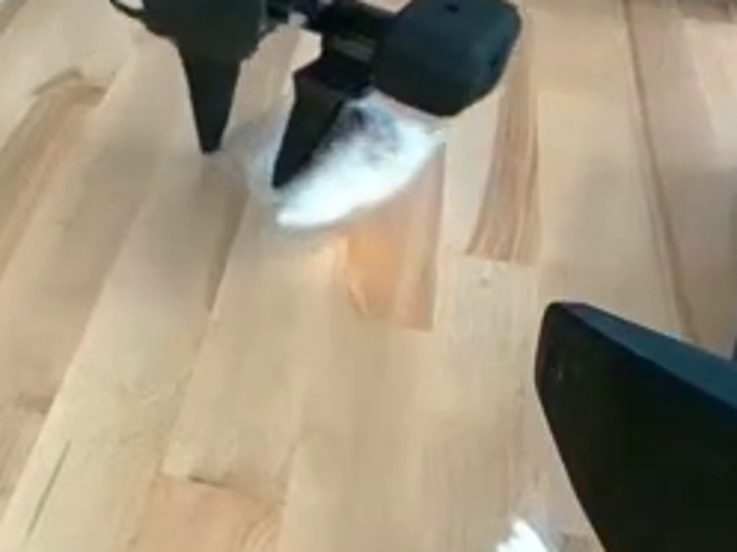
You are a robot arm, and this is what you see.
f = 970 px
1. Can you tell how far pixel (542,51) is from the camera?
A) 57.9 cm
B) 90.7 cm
A
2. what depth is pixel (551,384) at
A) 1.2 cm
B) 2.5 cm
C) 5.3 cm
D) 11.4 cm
D
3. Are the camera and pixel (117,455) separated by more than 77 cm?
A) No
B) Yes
A
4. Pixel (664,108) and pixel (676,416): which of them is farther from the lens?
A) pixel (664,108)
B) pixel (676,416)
A
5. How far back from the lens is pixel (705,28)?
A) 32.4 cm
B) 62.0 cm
B
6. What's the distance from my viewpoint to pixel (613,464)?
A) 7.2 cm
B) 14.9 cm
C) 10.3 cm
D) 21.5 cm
C
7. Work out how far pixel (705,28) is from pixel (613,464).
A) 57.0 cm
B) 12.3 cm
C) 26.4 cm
A
